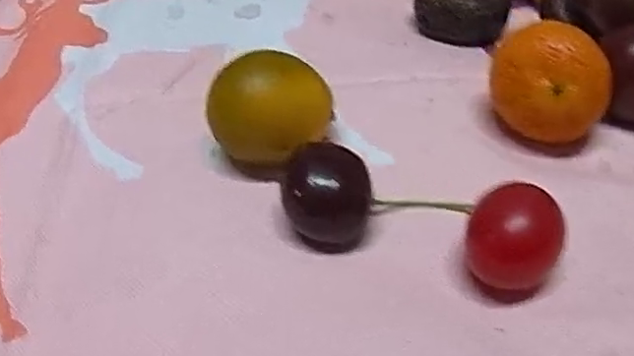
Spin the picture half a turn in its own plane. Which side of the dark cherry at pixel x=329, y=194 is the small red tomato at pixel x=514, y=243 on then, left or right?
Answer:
left
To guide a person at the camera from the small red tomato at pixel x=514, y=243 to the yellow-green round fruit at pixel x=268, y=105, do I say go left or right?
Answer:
left
